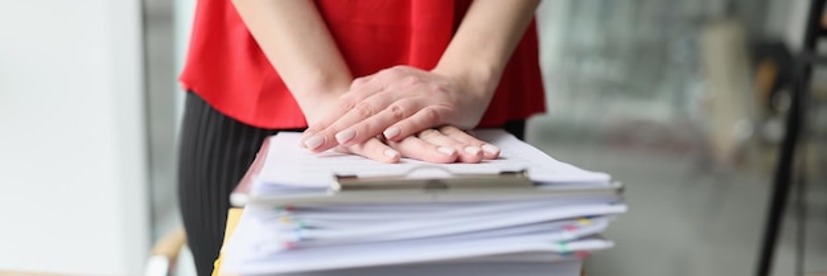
The direct distance between the clipboard at <420, 189> and the clipboard metal clip at <435, 182> works out to 1.0 centimetres.
Checking the document at <332, 164> against the spot at pixel <202, 190>, the farther from the camera turns out to be the spot at pixel <202, 190>.
Of the clipboard at <420, 189> and the spot at pixel <233, 25>, the one nearer the lens is the clipboard at <420, 189>.
The distance from the camera to the clipboard metal clip is 65.8 centimetres.
The spot at pixel <271, 31> sits 93.1 centimetres from the camera.
